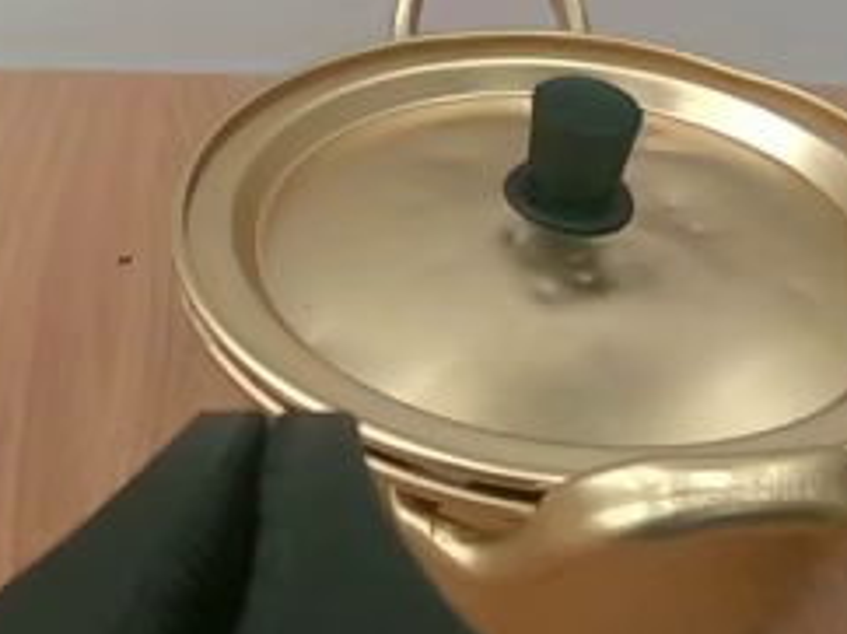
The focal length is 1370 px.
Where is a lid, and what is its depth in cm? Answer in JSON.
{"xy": [663, 257], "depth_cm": 27.7}
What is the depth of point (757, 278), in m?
0.275
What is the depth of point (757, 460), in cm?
20.1
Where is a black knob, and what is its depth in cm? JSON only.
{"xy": [586, 120], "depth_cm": 27.5}
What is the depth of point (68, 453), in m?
0.324
